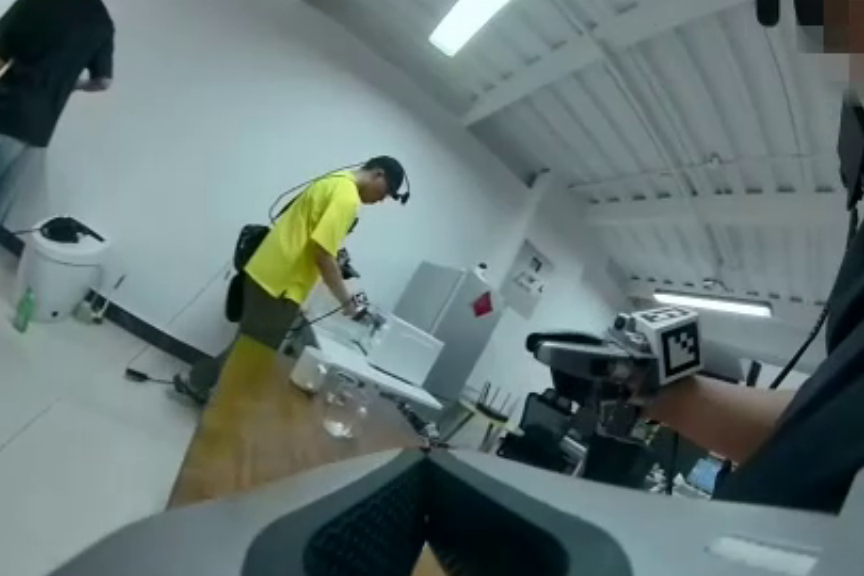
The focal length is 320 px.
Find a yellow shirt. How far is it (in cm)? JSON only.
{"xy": [321, 216], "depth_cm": 140.3}
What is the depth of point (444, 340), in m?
2.09
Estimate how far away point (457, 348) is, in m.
2.15
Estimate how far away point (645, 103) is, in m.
1.67
